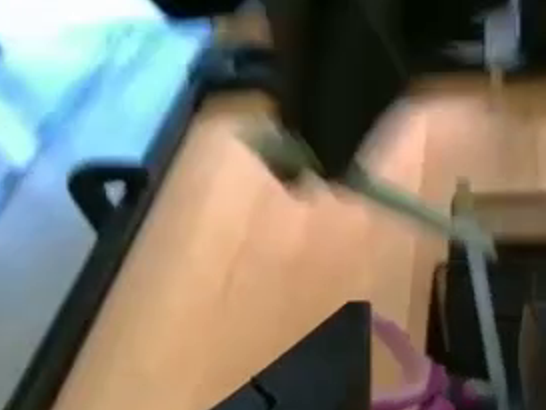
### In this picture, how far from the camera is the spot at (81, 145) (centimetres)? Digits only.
252.6

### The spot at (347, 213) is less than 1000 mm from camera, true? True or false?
True

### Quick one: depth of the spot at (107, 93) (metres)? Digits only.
2.783

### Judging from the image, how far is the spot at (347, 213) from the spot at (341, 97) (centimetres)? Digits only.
37.4

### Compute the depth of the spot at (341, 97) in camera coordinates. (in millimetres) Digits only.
165

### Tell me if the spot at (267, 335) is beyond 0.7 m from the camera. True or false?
False

